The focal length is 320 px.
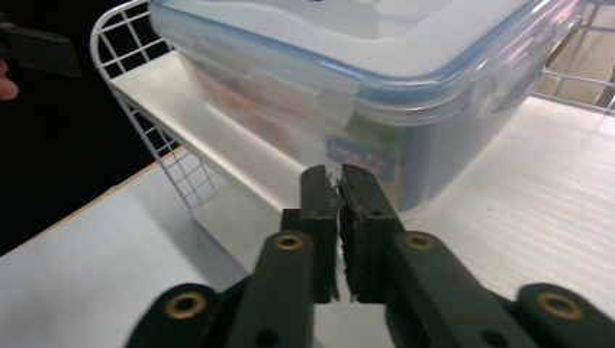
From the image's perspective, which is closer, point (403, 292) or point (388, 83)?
point (403, 292)

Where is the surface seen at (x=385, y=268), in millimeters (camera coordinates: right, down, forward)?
(19, 23, 77)

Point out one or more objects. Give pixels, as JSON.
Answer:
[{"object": "blue-edged snap lid", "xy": [377, 44]}]

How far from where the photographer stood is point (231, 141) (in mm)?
191

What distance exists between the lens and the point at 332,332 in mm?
281

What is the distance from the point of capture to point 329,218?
0.08 metres

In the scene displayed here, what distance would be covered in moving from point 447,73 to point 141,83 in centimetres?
26.5

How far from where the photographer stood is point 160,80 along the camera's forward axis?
0.888 feet

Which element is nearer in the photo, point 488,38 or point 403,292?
point 403,292

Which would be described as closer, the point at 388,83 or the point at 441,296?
the point at 441,296

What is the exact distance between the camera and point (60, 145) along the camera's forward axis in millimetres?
1046

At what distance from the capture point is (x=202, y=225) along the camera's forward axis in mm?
395

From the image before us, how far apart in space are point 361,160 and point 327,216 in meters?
0.03

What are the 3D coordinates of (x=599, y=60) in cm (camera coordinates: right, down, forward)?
(129.4, -50.2, 138.8)

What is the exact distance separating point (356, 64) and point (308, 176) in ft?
0.12

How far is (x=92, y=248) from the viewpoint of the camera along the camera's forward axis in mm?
416

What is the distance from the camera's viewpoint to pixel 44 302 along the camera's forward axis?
370mm

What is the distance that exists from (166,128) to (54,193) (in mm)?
1212
